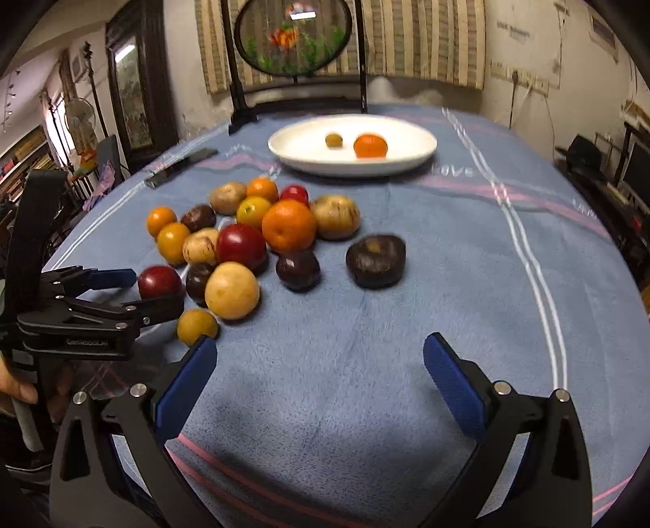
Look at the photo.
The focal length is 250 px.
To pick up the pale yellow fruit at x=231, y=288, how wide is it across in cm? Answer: The physical width of the pale yellow fruit at x=231, y=288 comes out to 3.7 centimetres.
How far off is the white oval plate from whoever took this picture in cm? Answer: Measured from the camera, the white oval plate is 38.9 centimetres away.
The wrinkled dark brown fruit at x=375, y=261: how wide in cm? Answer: For the wrinkled dark brown fruit at x=375, y=261, the width is 4.2 centimetres.
